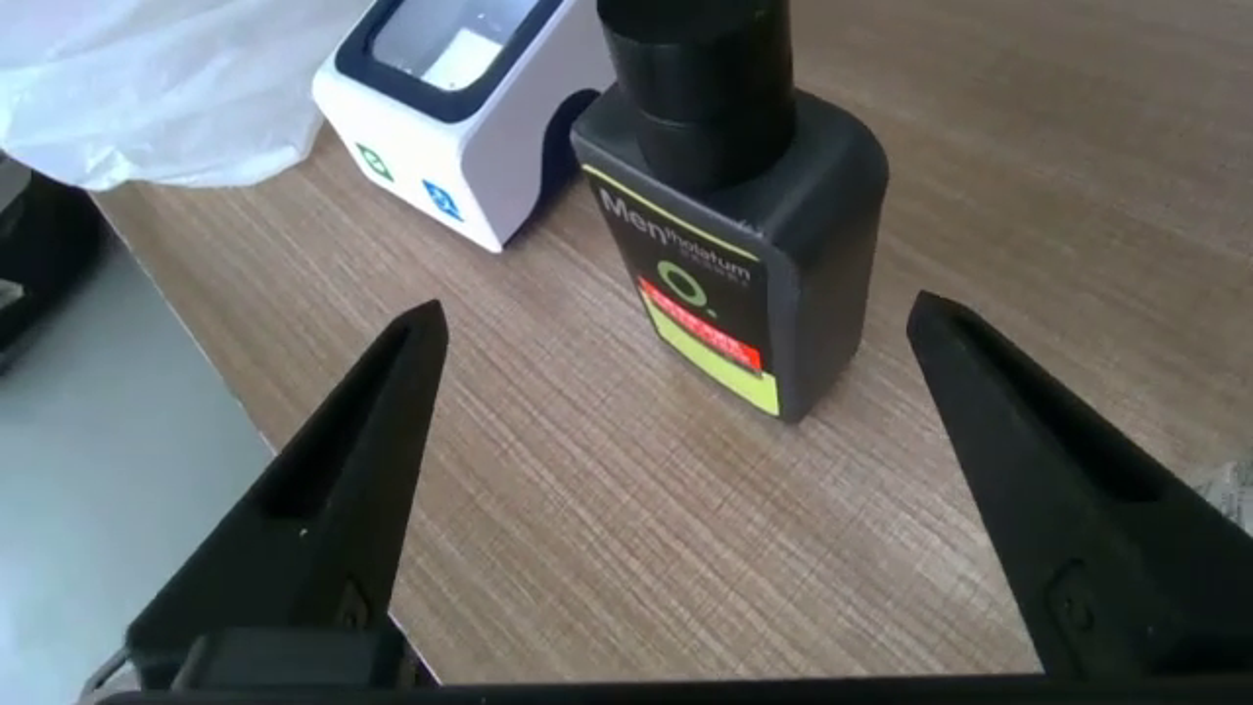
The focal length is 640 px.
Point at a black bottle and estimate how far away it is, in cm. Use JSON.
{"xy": [737, 169], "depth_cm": 12.2}
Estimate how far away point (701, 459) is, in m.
0.206
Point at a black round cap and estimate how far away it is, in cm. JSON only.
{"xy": [697, 49], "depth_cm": 10.0}
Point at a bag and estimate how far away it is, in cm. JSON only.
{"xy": [153, 87], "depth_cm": 27.4}
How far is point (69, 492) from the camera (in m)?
1.300
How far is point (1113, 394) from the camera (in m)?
0.184
